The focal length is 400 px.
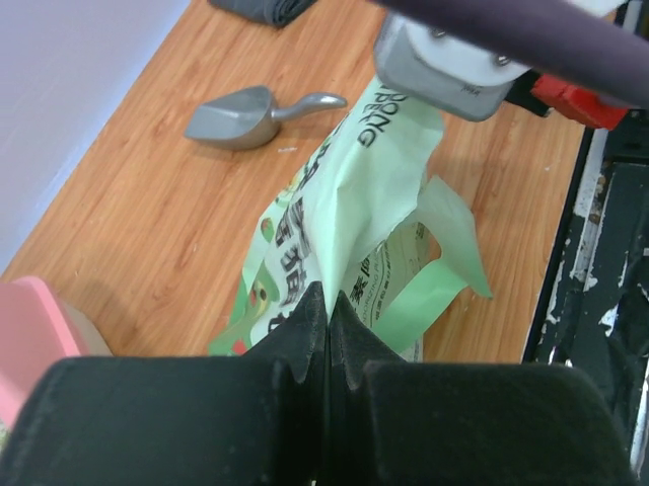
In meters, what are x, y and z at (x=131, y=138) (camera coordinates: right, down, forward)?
(-0.316, -0.172, 0.622)

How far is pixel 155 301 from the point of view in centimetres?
44.5

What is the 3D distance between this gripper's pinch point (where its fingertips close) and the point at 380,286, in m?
0.051

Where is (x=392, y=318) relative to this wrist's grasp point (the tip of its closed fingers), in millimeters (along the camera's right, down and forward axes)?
(30, 16, 38)

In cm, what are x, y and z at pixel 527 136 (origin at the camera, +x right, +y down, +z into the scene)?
(17.6, -9.9, 35.1)

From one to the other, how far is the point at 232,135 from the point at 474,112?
39.1 centimetres

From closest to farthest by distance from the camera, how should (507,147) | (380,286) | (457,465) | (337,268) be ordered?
(457,465) → (337,268) → (380,286) → (507,147)

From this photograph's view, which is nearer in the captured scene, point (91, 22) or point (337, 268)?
point (337, 268)

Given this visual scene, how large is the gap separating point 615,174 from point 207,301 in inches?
15.20

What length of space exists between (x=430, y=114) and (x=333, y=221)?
60mm

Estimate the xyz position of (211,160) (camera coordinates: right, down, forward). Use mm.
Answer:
(-156, -113, 516)

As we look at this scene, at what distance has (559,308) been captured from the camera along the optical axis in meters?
0.283

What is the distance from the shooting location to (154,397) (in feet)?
0.107

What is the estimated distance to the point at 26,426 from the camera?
31 millimetres

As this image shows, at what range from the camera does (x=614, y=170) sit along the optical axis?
1.015 feet

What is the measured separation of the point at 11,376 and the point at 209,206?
25.5cm

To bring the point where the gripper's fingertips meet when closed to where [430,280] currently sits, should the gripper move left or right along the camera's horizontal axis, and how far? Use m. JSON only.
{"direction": "right", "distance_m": 0.050}

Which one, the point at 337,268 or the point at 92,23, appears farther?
the point at 92,23

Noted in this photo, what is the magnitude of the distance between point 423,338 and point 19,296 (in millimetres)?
377

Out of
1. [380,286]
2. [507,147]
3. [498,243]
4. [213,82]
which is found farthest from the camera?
[213,82]

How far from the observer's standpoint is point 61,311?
0.374 m

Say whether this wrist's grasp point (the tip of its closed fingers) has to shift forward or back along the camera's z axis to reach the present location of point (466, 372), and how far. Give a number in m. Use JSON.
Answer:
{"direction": "back", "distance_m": 0.115}

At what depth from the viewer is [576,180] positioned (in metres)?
0.319

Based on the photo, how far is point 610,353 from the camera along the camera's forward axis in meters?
0.257

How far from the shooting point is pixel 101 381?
0.109 ft

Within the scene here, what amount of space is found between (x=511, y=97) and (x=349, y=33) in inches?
18.08

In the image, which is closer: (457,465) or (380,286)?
(457,465)
